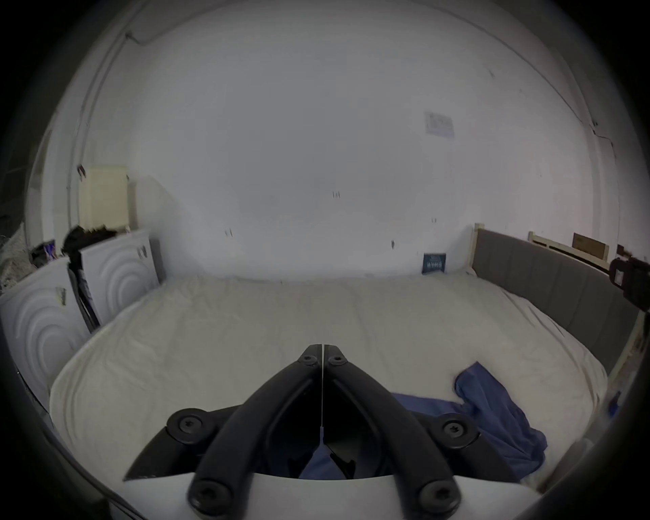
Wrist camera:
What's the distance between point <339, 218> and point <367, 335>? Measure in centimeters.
67.2 centimeters.

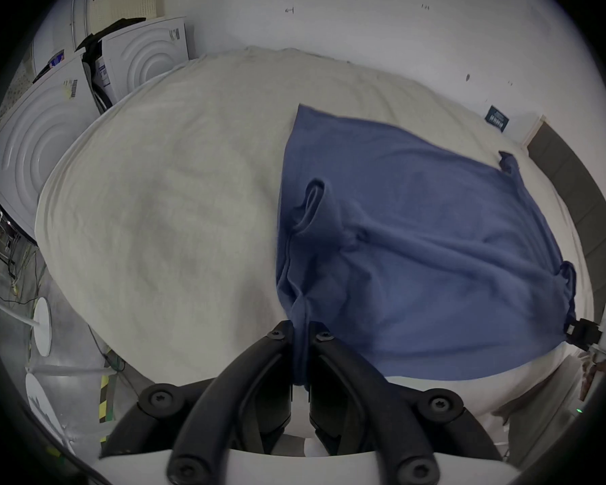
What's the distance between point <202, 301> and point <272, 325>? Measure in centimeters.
5.0 centimeters.

